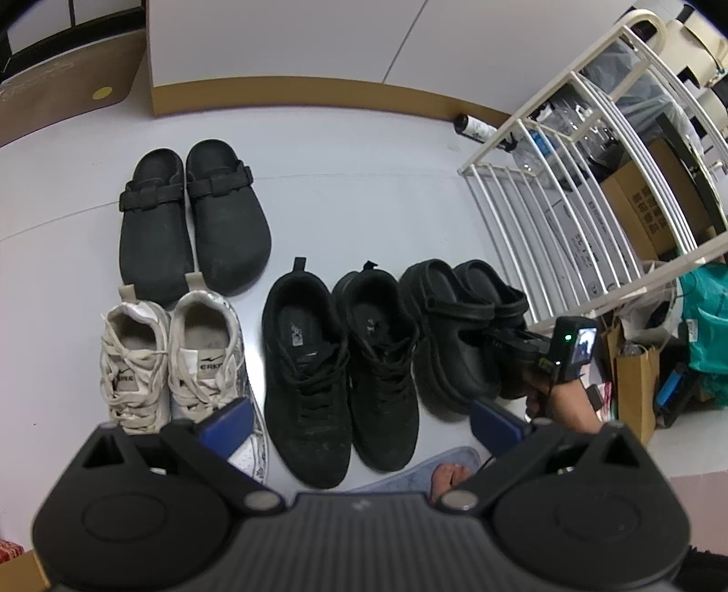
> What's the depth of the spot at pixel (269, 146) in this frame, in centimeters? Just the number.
57.7
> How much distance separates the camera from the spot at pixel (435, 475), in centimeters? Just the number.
48.3
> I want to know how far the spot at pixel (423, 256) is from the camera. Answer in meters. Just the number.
0.614
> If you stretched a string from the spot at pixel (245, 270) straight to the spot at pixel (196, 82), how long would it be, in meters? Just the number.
0.422
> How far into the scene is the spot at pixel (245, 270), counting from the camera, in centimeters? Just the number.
44.7
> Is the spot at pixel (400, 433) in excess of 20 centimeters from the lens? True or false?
true
